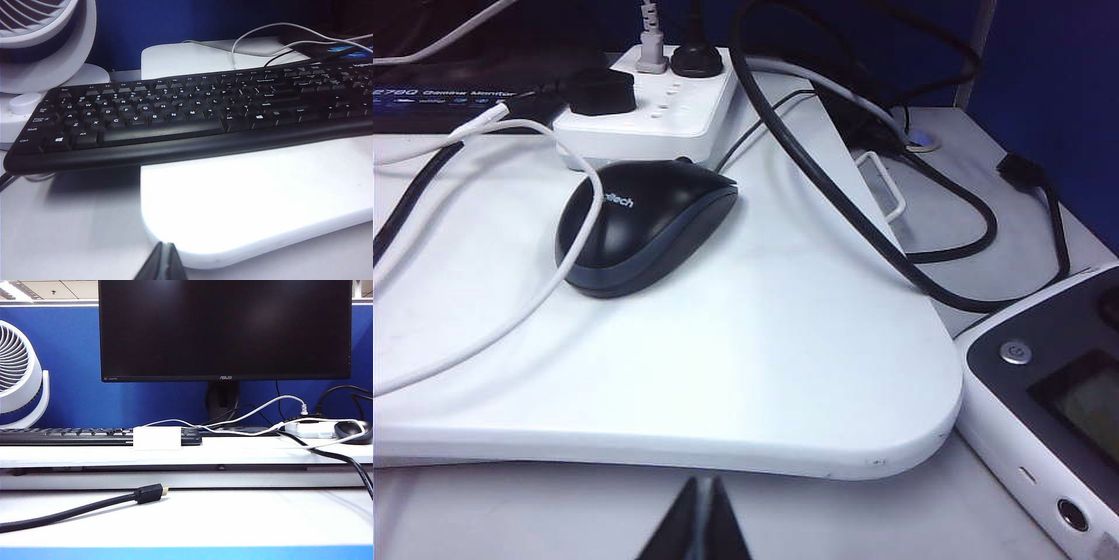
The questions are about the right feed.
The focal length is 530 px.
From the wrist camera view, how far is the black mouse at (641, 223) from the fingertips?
158mm
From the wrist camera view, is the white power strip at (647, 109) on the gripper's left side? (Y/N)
Y
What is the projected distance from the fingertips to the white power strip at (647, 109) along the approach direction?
283mm
